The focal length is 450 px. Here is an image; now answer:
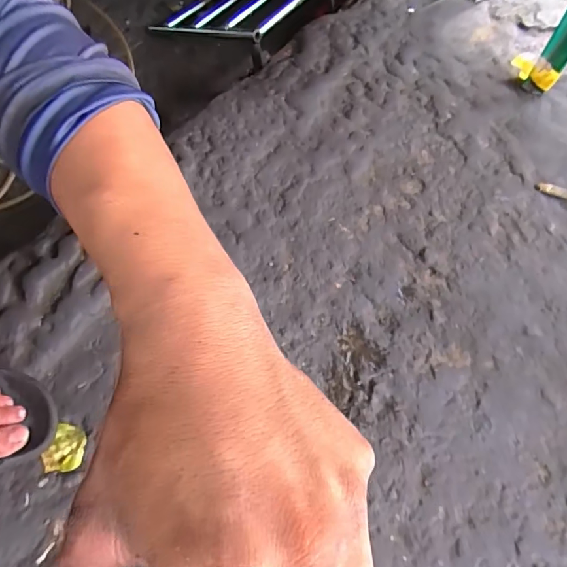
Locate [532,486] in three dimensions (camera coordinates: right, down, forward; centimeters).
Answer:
(31.2, 25.1, 60.1)

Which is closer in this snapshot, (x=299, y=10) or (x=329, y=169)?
(x=329, y=169)

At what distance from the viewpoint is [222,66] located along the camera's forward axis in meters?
1.160

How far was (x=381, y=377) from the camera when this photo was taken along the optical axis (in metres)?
0.654

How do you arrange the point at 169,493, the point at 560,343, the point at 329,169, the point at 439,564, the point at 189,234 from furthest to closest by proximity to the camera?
the point at 329,169, the point at 560,343, the point at 439,564, the point at 189,234, the point at 169,493

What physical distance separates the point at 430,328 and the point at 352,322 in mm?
119

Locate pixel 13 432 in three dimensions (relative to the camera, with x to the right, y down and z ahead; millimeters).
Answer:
(-301, 163, 522)

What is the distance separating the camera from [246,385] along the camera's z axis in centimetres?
16.0

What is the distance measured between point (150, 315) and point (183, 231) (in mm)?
42

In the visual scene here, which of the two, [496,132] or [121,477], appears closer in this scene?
[121,477]

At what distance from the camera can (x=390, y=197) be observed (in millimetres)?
813

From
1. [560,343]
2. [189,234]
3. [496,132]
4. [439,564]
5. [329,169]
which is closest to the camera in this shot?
[189,234]

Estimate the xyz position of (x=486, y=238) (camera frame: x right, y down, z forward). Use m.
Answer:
(0.351, -0.081, 0.778)

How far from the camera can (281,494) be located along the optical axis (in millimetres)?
139

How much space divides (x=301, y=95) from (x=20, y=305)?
62.2 cm

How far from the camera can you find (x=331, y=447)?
0.526 feet

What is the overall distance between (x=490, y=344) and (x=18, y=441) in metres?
0.626

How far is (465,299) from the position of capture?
0.722 meters

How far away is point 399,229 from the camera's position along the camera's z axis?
0.783 metres

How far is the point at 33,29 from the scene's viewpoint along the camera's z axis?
0.217 meters

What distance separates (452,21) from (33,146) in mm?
1190

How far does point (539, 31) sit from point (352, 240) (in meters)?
0.884

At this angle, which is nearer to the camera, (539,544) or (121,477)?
(121,477)
